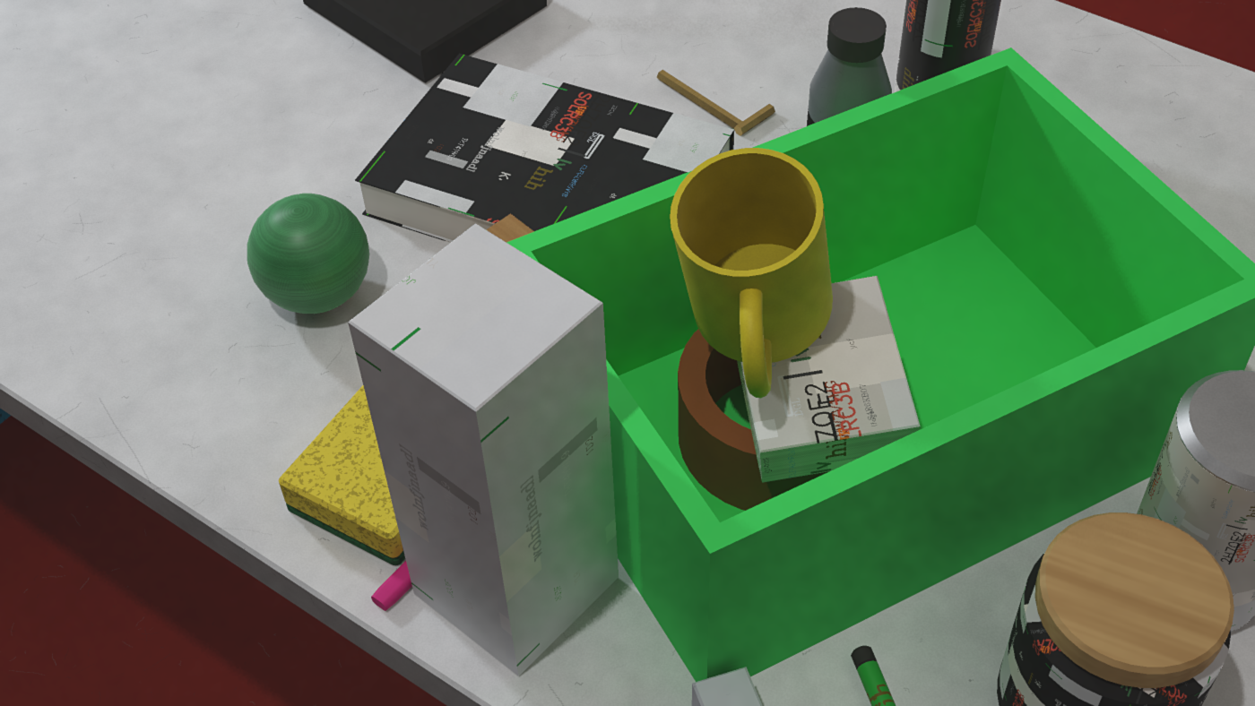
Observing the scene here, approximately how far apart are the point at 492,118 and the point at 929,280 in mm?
279

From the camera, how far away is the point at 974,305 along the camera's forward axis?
2.836 feet

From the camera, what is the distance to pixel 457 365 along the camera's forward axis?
588mm

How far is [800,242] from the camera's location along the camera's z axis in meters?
0.749

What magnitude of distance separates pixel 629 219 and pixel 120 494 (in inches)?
37.67

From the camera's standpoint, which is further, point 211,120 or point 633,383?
point 211,120

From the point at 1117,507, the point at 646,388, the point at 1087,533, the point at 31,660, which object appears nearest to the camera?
the point at 1087,533

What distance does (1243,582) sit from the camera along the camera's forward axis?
27.14 inches

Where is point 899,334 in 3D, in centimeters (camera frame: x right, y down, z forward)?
(14.9, -1.0, 85.2)

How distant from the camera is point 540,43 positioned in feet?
3.388

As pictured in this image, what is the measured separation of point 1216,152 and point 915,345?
253 millimetres

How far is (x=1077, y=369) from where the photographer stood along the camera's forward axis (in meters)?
0.681

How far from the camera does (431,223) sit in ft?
2.983

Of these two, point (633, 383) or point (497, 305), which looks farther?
point (633, 383)

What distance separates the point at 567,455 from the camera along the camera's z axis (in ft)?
2.133

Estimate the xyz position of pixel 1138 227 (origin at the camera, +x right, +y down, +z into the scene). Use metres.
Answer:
(0.253, -0.062, 0.770)

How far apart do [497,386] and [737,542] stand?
12.2cm
